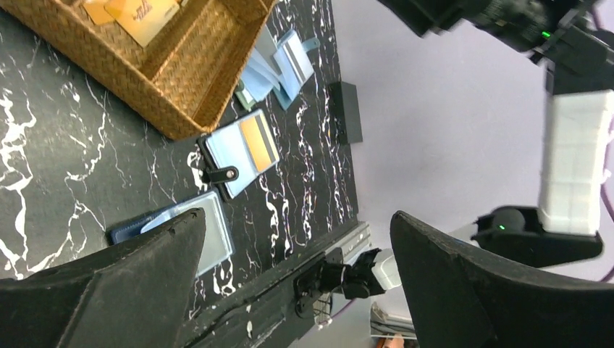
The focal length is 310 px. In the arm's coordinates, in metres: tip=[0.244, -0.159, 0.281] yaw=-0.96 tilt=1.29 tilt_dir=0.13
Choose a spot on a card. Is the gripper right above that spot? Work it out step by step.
Card: at (141, 16)
Spot straight below the gripper: (55, 217)
Gap right in the picture ≈ 0.058 m
Gap up in the picture ≈ 0.239 m
Picture right, in the arm's axes = (cos(yaw), sin(yaw)) = (cos(-0.96), sin(-0.96)) = (0.574, -0.819)
Picture up, in the arm's axes = (-sin(yaw), cos(yaw)) = (0.819, 0.574)
Move = gap right · picture right + gap up · picture up = 0.058 · (0.574, -0.819) + 0.239 · (0.819, 0.574) = (0.229, 0.090) m
New position = tip + move = (0.244, -0.159) + (0.229, 0.090) = (0.473, -0.069) m
Length of the move = √(0.229² + 0.090²) = 0.246 m
Lined up (within 0.02 m)? 0.246 ≥ 0.02, so no
